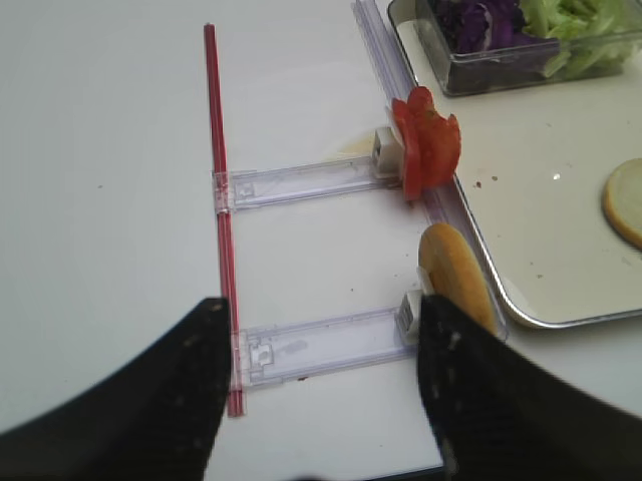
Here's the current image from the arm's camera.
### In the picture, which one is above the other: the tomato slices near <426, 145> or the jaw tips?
the tomato slices near <426, 145>

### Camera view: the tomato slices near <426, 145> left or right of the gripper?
right

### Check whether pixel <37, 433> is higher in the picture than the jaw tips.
no

